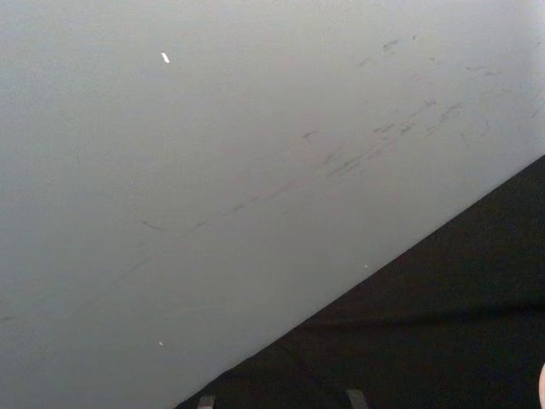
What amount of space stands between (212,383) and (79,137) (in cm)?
26.8

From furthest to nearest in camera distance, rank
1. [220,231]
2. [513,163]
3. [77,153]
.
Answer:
[513,163] > [220,231] > [77,153]

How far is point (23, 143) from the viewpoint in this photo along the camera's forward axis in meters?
0.300

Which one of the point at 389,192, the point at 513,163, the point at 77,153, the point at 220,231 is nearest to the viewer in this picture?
the point at 77,153

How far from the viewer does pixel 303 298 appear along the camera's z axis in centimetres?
41.7

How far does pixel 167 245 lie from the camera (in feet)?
1.171

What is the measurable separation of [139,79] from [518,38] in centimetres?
53.3

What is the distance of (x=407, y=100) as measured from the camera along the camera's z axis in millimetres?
438

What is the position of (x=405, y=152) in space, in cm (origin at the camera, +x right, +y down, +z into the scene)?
(17.7, -6.3, 44.8)

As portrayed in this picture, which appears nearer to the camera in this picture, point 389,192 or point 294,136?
point 294,136

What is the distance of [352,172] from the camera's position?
425mm

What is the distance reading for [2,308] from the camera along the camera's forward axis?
312 mm

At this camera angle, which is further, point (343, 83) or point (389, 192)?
point (389, 192)

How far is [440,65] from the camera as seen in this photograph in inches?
17.67

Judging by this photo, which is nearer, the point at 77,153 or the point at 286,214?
the point at 77,153

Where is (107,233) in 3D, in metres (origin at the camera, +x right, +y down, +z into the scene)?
(-0.167, 0.034, 0.335)

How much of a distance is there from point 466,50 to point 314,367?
45.5 cm

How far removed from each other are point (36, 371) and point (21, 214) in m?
0.159

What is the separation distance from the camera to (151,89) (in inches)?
13.02

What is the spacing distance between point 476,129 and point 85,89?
1.653 ft

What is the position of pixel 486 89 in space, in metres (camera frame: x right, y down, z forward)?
(0.309, -0.159, 0.483)

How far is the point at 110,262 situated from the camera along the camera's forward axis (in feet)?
1.114
